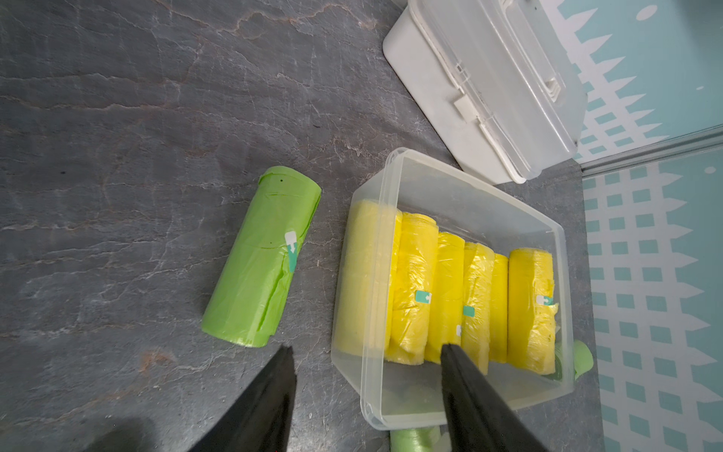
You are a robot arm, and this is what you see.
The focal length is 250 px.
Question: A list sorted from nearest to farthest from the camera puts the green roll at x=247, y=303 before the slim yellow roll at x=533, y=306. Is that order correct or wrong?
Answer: Correct

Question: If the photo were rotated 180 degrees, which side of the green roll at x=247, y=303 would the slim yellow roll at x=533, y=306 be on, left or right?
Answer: Left

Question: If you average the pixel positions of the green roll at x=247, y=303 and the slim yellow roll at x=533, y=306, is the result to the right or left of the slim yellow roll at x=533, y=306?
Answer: Left

